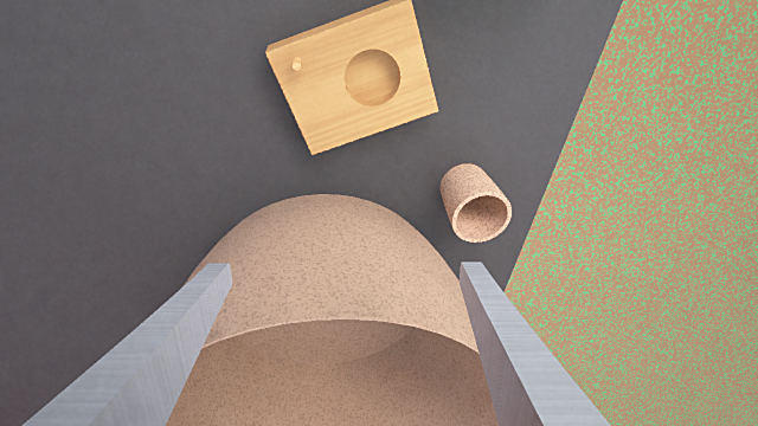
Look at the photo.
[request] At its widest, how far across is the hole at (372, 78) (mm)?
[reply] 32
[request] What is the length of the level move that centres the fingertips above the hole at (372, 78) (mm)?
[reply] 32
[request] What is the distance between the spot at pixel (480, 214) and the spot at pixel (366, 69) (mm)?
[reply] 129
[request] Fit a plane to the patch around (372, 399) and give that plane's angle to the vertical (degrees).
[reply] 11
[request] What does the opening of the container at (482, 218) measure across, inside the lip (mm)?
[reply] 34
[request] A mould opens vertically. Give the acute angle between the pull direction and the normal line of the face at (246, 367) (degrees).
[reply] 74
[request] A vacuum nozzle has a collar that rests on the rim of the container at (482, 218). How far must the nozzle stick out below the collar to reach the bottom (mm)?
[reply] 40
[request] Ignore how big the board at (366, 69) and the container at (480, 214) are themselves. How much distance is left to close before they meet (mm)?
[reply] 51
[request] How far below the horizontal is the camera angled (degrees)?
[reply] 56
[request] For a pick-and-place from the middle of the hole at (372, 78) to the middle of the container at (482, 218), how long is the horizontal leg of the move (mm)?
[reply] 109
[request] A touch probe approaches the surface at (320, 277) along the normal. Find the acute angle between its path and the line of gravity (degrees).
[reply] 88
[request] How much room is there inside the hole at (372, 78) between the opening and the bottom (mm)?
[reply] 10
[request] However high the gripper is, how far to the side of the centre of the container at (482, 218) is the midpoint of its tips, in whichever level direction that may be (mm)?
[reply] 112
